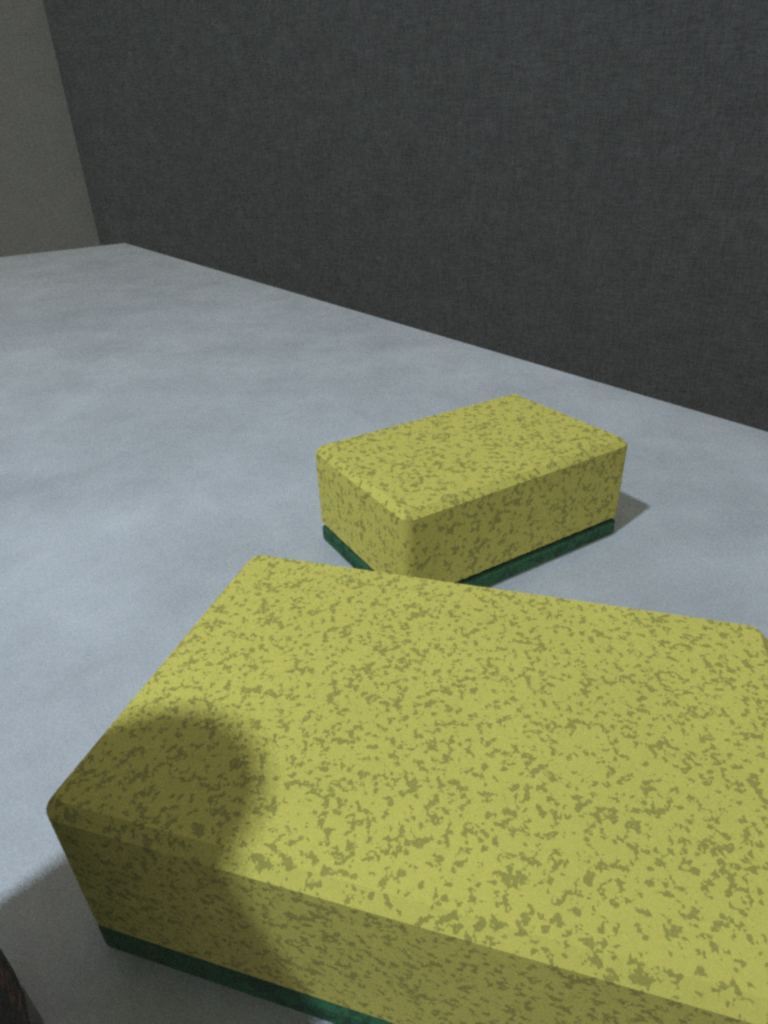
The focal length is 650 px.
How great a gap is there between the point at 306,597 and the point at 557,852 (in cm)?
7.3

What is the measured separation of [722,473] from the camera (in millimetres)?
272

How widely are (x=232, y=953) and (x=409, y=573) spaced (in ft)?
0.339

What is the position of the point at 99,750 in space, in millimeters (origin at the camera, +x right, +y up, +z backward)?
(-47, -40, -109)

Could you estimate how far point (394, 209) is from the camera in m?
2.339

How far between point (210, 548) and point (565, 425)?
0.133 metres

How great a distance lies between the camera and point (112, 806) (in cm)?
10.0

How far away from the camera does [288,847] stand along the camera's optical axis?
0.093 meters

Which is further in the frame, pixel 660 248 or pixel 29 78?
pixel 29 78

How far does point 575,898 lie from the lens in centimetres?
8.5

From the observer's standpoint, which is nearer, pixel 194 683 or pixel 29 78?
pixel 194 683

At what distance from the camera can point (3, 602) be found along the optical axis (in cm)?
21.1

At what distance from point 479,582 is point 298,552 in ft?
0.216

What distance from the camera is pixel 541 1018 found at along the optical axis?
87mm

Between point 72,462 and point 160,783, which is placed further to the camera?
point 72,462

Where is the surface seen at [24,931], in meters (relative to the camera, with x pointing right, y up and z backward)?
(-0.067, -0.078, -0.122)

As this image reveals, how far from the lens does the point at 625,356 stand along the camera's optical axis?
2223mm
